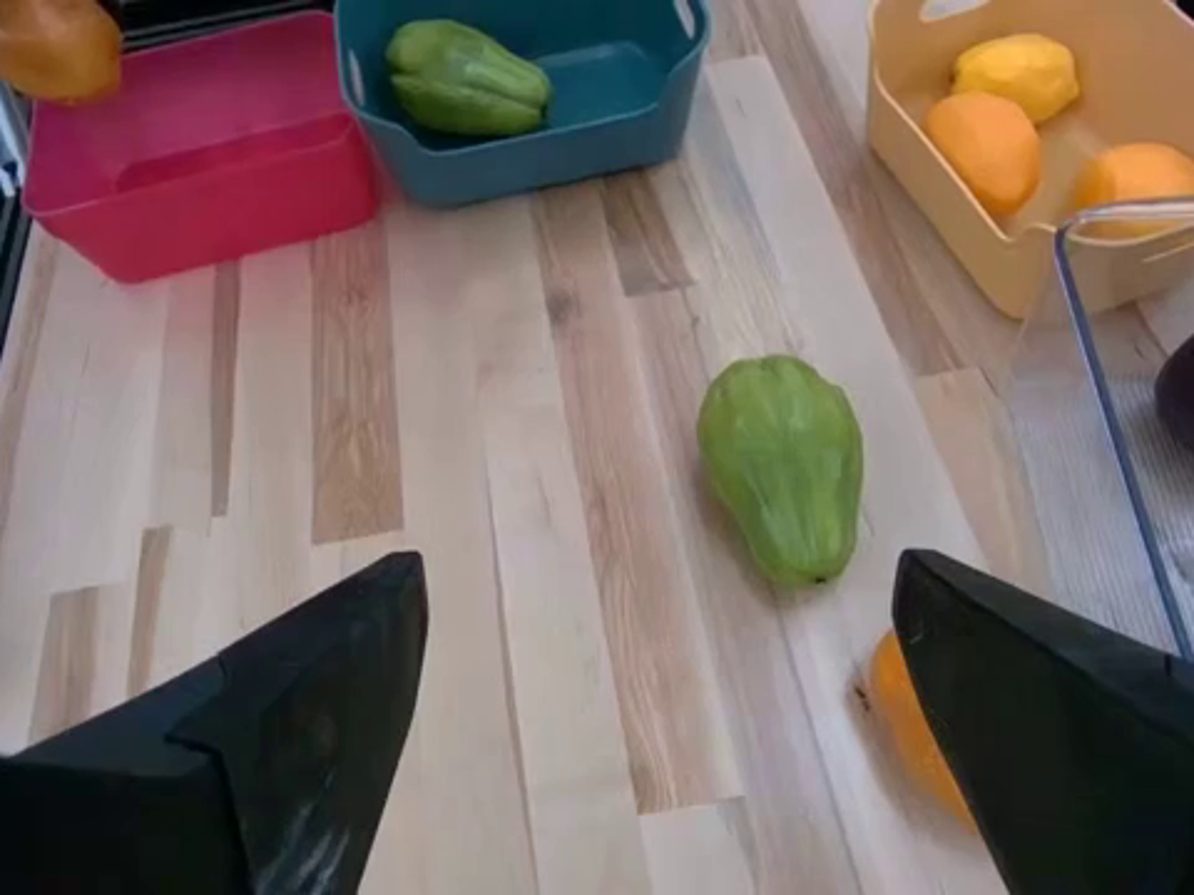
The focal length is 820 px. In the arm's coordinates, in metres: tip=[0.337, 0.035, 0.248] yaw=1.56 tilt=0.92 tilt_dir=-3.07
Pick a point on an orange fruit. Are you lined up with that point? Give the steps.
Orange fruit: at (978, 123)
Going straight down, the gripper lands at: (679, 837)
Gap right in the image ≈ 0.174 m
Gap up in the image ≈ 0.330 m
Image right, in the arm's axes = (cos(yaw), sin(yaw)) = (cos(1.56), sin(1.56)) = (0.011, 1.000)
Image up, in the arm's axes = (-sin(yaw), cos(yaw)) = (-1.000, 0.011)
Move = gap right × image right + gap up × image up = 0.174 × (0.011, 1.000) + 0.330 × (-1.000, 0.011) = (-0.328, 0.178) m
New position = tip + move = (0.337, 0.035) + (-0.328, 0.178) = (0.009, 0.213) m
Length of the move = √((-0.328)² + 0.178²) = 0.373 m
Lined up (within 0.02 m)? 0.373 ≥ 0.02, so no
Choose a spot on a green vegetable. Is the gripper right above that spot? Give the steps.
Green vegetable: at (779, 426)
Going straight down, the gripper lands at: (679, 837)
Gap right in the image ≈ 0.051 m
Gap up in the image ≈ 0.153 m
Image right, in the arm's axes = (cos(yaw), sin(yaw)) = (cos(1.56), sin(1.56)) = (0.011, 1.000)
Image up, in the arm's axes = (-sin(yaw), cos(yaw)) = (-1.000, 0.011)
Move = gap right × image right + gap up × image up = 0.051 × (0.011, 1.000) + 0.153 × (-1.000, 0.011) = (-0.152, 0.053) m
New position = tip + move = (0.337, 0.035) + (-0.152, 0.053) = (0.185, 0.088) m
Length of the move = √((-0.152)² + 0.053²) = 0.161 m
Lined up (within 0.02 m)? 0.161 ≥ 0.02, so no
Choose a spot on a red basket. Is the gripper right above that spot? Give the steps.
Red basket: at (254, 172)
Going straight down, the gripper lands at: (679, 837)
Gap right in the image ≈ -0.210 m
Gap up in the image ≈ 0.321 m
Image right, in the arm's axes = (cos(yaw), sin(yaw)) = (cos(1.56), sin(1.56)) = (0.011, 1.000)
Image up, in the arm's axes = (-sin(yaw), cos(yaw)) = (-1.000, 0.011)
Move = gap right × image right + gap up × image up = -0.210 × (0.011, 1.000) + 0.321 × (-1.000, 0.011) = (-0.323, -0.206) m
New position = tip + move = (0.337, 0.035) + (-0.323, -0.206) = (0.014, -0.171) m
Length of the move = √((-0.323)² + (-0.206)²) = 0.383 m
Lined up (within 0.02 m)? 0.383 ≥ 0.02, so no
